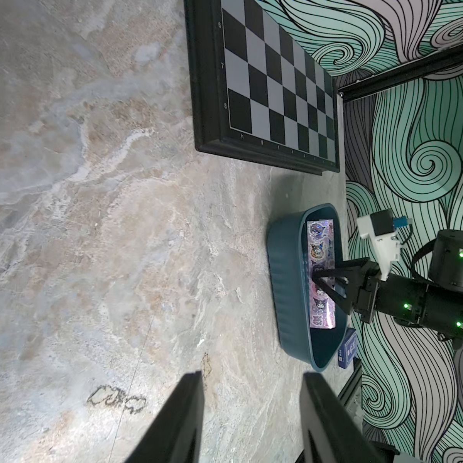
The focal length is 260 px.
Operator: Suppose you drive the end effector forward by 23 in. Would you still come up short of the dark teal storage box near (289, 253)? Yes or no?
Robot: No
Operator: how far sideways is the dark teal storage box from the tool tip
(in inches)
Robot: Right: 2.1 in
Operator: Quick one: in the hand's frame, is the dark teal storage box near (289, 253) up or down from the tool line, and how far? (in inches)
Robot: Down: 4.1 in
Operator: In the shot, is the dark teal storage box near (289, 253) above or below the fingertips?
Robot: Above
